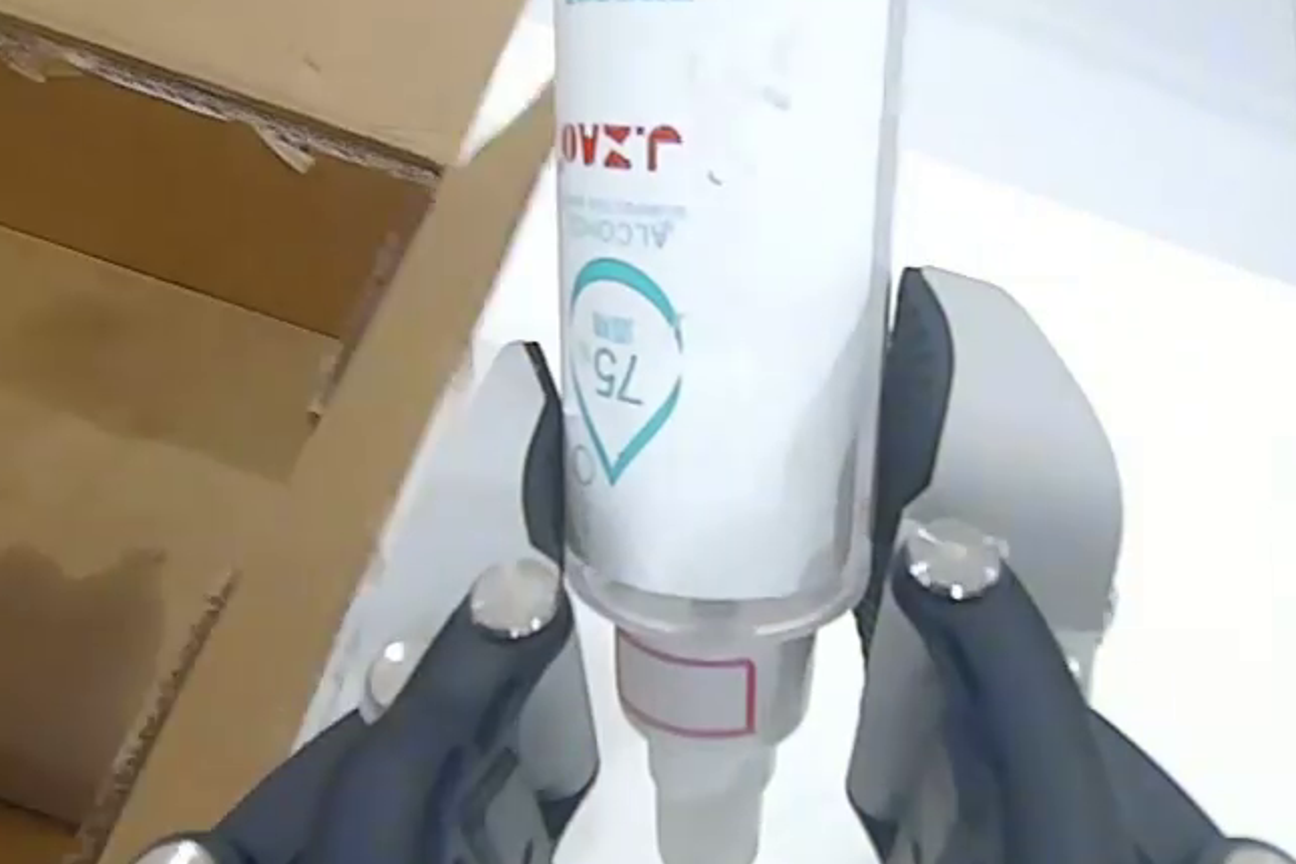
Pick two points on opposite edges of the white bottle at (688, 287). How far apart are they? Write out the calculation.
Physical span ≈ 3.5 cm
Edges: (560, 283), (887, 294)
Span in the image = √((887 - 560)² + (294 - 283)²) = 327 px
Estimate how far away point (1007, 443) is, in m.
0.097
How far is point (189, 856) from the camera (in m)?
0.068
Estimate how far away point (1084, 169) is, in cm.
142.3
